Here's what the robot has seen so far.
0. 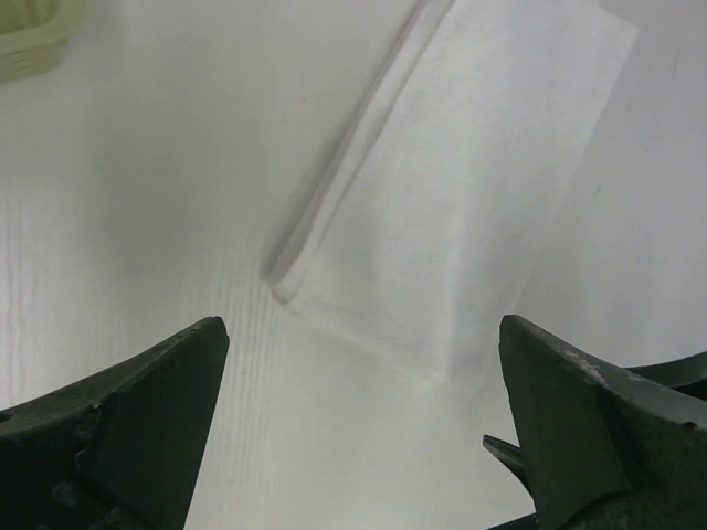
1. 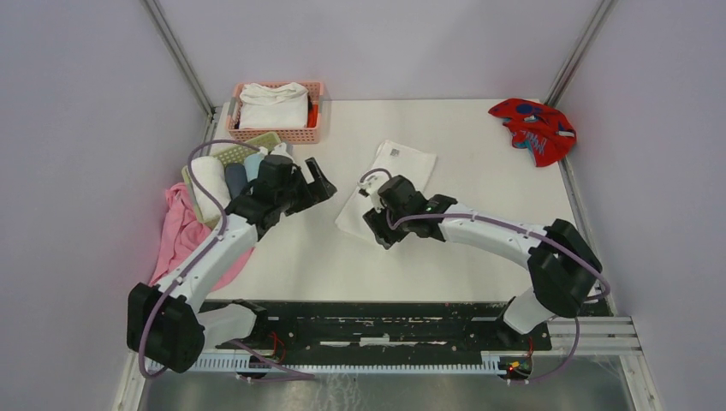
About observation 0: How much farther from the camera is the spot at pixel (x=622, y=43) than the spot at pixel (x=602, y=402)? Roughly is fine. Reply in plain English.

by 0.35 m

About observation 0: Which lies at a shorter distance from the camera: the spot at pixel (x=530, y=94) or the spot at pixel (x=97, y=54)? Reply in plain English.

Should be the spot at pixel (x=97, y=54).

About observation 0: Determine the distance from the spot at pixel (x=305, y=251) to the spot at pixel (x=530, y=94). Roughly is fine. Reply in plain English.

Roughly 0.23 m.

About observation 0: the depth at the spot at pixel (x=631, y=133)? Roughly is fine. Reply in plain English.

Roughly 0.45 m from the viewpoint.

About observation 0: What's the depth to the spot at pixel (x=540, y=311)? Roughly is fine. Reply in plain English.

Roughly 0.41 m.

